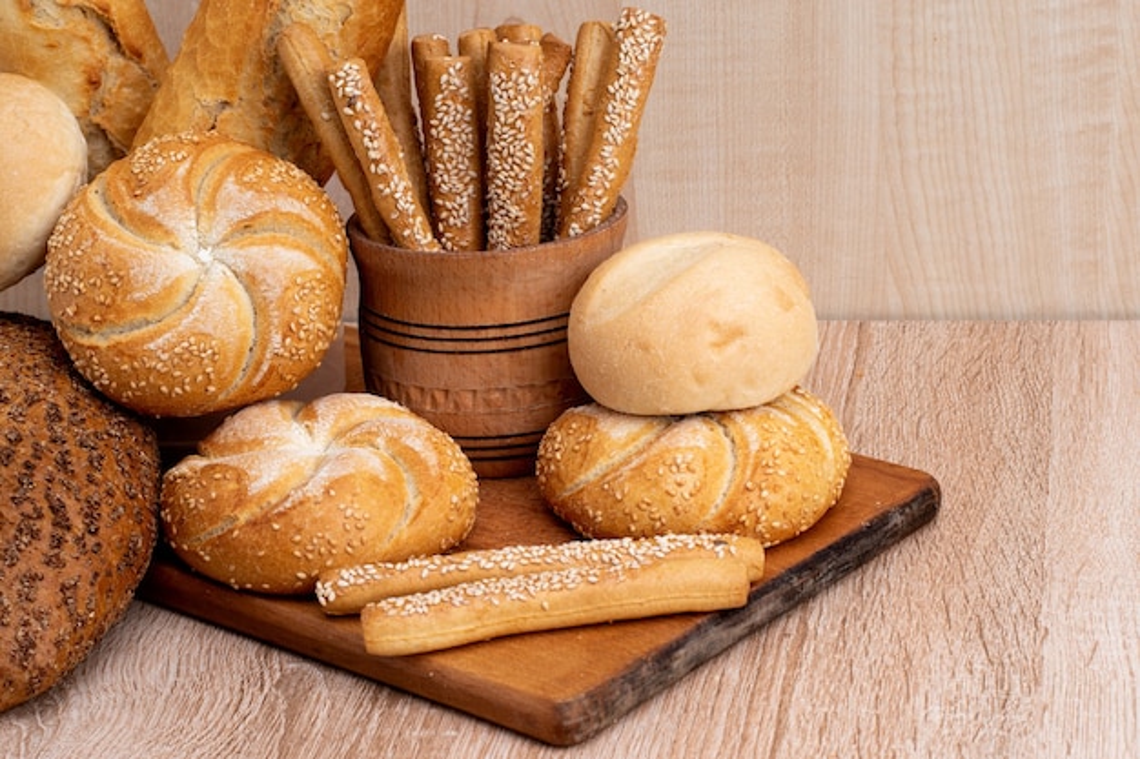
The span of the long breadstick at (521,561) along its longest direction is 14.0 centimetres.
The span of the round white bread roll at (317,492) along its longest direction is 10.3 centimetres.
Between the long breadstick at (521,561) and the round white bread roll at (317,492), the distance is 6.9 centimetres.
Measured from the camera, the long breadstick at (521,561) is 86.7 centimetres away.
